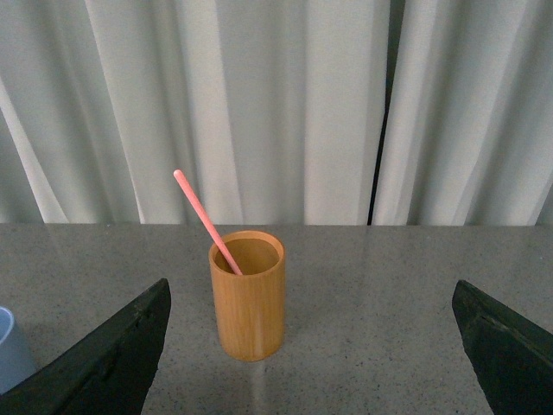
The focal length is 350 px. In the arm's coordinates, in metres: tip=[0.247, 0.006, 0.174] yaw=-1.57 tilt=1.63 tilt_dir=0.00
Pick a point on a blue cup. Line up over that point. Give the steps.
Blue cup: pixel (18, 367)
Spot straight below the gripper: below the picture
Gap right in the picture: about -0.258 m
Gap up in the picture: about 0.142 m
Picture right, in the arm's axes = (cos(yaw), sin(yaw)) = (cos(-1.57), sin(-1.57)) = (0.001, -1.000)
Picture up, in the arm's axes = (-sin(yaw), cos(yaw)) = (1.000, 0.001)
Move = gap right * picture right + gap up * picture up = -0.258 * (0.001, -1.000) + 0.142 * (1.000, 0.001) = (0.142, 0.258) m
Goal = tip + move = (0.247, 0.006) + (0.142, 0.258) = (0.389, 0.264) m
Distance to move = sqrt(0.142^2 + 0.258^2) = 0.294 m
Already lined up (within 0.02 m)? 0.294 >= 0.02, so no
